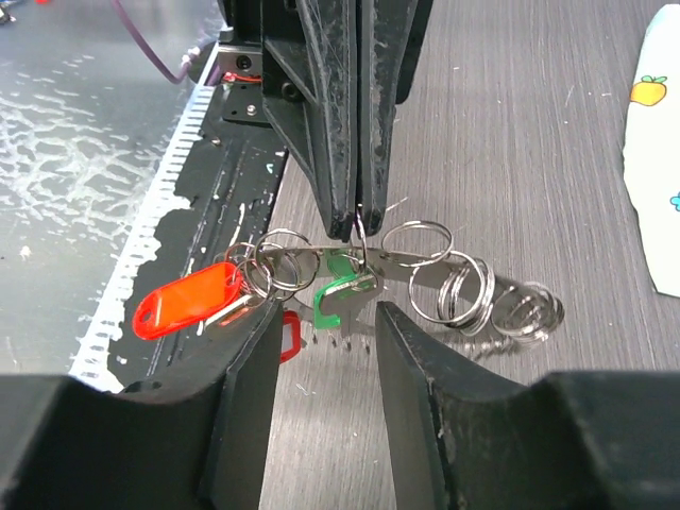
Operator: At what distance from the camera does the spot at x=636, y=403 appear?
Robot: ~1.3 in
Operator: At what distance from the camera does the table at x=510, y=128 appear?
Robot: ~17.4 in
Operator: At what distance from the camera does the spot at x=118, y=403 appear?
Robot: ~1.7 in
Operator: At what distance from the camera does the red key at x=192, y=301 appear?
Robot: ~5.9 in
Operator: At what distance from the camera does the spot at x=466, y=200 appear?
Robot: ~15.8 in
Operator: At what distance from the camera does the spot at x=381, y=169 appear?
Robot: ~4.5 in
